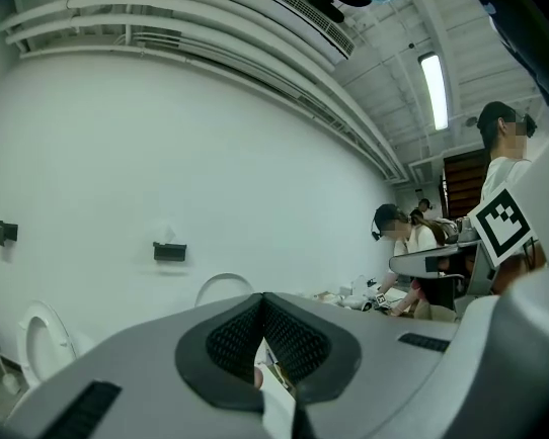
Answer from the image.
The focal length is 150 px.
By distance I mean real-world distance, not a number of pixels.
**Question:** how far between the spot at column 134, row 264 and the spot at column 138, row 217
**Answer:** Around 24.6 cm, point to point.

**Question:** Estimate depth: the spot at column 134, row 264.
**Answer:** 58.1 cm.

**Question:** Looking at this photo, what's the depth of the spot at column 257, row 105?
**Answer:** 113.6 cm, roughly.

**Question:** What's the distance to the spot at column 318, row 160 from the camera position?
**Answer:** The spot at column 318, row 160 sits about 151.5 cm away.

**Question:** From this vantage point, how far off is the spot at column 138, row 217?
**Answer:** About 61.6 cm.

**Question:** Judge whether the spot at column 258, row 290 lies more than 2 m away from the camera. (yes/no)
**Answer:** no

